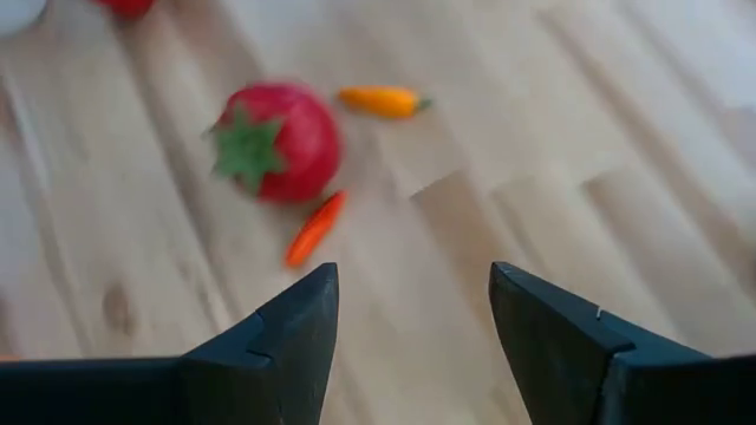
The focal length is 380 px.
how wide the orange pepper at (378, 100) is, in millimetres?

About 19 mm

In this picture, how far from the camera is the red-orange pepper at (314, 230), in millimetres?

About 228 mm

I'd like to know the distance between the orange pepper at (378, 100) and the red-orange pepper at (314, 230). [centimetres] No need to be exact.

About 9 cm

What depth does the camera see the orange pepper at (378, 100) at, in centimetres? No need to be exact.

About 24 cm

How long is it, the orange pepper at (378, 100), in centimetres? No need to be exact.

About 6 cm

